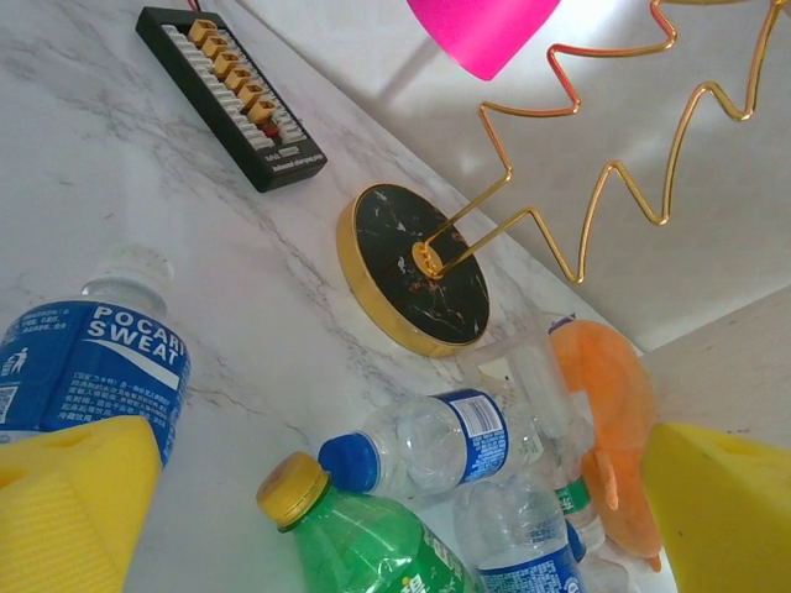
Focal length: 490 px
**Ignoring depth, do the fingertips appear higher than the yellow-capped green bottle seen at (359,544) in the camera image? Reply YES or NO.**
YES.

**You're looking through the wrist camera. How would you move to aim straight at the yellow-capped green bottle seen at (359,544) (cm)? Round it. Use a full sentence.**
Depth aside, aligning with the yellow-capped green bottle seen at (359,544) needs a move of 2 centimetres to the left and 12 centimetres down.

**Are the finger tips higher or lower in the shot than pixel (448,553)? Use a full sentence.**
The finger tips are higher in the shot.

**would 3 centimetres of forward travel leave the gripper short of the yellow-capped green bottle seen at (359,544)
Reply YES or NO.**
YES

